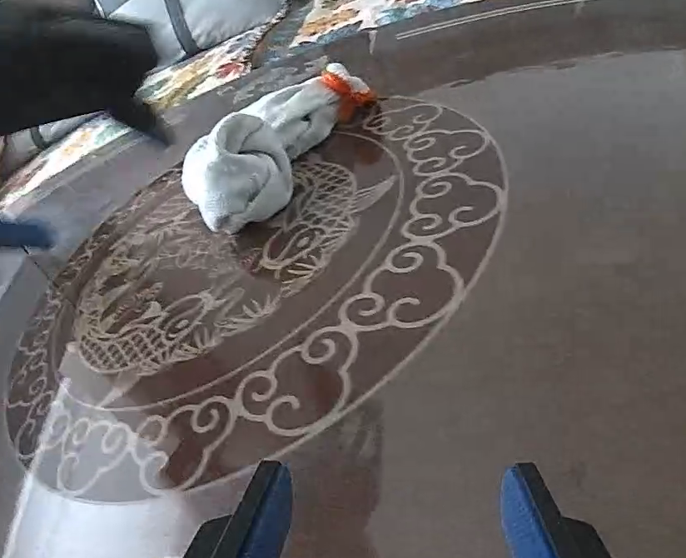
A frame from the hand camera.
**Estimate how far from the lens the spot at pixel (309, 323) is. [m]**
about 0.222 meters

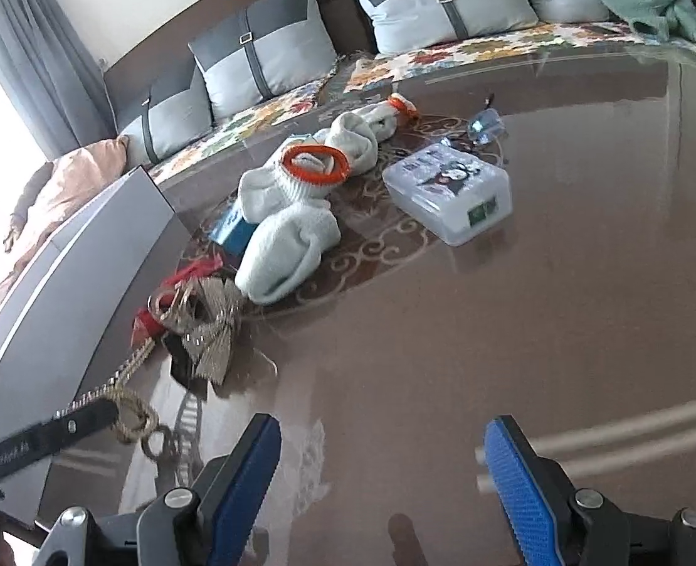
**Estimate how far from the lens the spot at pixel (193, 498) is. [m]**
about 0.070 meters

